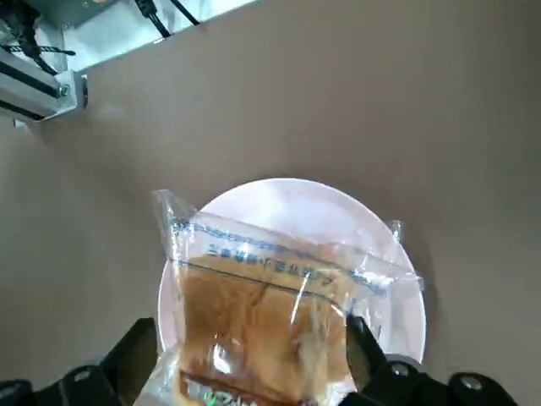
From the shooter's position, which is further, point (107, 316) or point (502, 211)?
point (107, 316)

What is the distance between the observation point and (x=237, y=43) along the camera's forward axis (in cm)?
27.3

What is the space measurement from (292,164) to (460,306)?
5.83 inches

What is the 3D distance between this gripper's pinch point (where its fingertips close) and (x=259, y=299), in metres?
0.015

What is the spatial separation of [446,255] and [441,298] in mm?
28

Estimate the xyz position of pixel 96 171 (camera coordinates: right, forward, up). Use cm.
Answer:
(-15.8, 29.3, 3.0)

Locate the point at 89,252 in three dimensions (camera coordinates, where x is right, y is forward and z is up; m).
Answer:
(-0.160, 0.285, -0.042)

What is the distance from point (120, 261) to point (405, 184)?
9.25 inches

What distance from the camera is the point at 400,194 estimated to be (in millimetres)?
227

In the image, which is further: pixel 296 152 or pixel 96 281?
pixel 96 281

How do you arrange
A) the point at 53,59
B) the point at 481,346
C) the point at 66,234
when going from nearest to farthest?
1. the point at 481,346
2. the point at 66,234
3. the point at 53,59

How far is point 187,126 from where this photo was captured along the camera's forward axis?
0.275m

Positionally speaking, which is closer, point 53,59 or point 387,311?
point 387,311

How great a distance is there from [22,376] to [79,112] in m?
0.244

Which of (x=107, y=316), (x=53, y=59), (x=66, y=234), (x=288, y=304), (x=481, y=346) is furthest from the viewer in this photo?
(x=53, y=59)

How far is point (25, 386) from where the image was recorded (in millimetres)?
97

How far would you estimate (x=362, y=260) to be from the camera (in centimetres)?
21.9

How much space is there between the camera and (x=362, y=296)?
0.708 ft

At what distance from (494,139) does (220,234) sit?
0.196 metres

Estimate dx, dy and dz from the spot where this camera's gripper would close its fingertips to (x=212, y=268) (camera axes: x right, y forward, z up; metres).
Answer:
(-0.023, 0.022, 0.020)

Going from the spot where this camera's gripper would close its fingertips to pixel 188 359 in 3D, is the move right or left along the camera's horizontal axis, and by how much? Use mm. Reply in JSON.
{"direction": "left", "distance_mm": 34}

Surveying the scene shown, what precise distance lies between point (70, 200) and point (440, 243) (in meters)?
0.308

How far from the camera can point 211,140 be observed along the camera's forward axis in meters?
0.268

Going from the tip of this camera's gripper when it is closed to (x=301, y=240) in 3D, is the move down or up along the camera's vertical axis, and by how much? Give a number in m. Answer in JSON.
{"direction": "up", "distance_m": 0.029}

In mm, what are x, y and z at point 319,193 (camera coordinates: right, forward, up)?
(33, 225, 8)

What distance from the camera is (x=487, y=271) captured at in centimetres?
20.8

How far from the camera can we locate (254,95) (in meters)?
0.263
